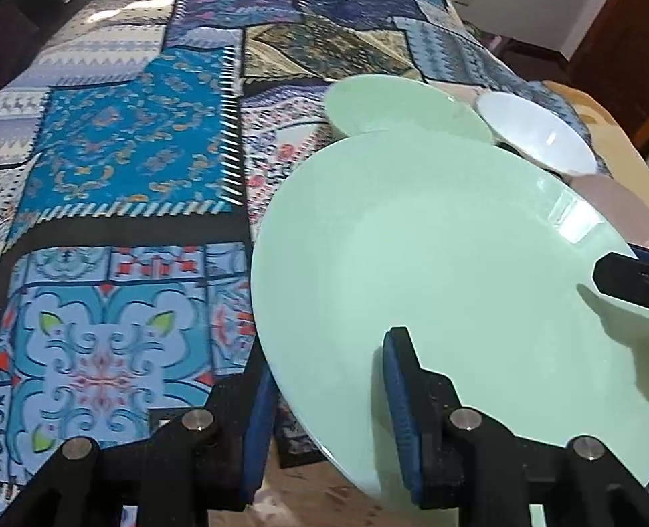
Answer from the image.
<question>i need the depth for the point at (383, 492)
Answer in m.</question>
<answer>0.095 m</answer>
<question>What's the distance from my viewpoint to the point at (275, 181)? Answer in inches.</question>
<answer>12.8 in</answer>
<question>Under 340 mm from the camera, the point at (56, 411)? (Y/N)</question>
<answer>Y</answer>
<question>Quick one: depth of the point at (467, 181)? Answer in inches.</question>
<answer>6.6 in</answer>
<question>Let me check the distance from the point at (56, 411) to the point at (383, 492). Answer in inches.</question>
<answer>7.5 in</answer>
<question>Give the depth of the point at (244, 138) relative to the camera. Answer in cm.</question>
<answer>35.0 cm</answer>
